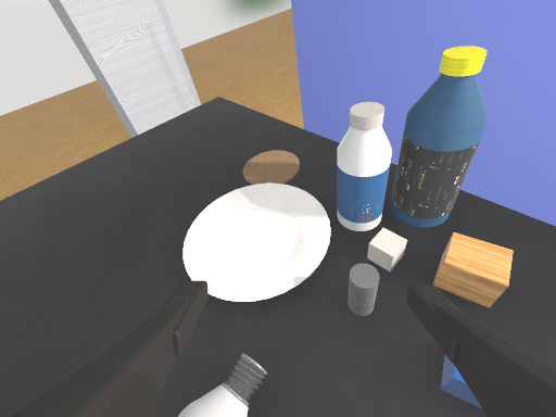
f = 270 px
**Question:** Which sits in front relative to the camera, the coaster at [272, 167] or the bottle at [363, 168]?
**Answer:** the bottle

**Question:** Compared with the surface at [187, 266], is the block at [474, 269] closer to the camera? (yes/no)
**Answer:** yes

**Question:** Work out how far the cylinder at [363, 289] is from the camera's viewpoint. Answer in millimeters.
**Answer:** roughly 220 mm

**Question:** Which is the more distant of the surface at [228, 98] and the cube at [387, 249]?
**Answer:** the surface at [228, 98]

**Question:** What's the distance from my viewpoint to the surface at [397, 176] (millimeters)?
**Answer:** roughly 303 mm

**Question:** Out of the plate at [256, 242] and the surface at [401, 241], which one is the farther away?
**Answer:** the plate at [256, 242]

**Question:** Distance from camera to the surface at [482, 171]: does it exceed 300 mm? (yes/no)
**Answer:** yes

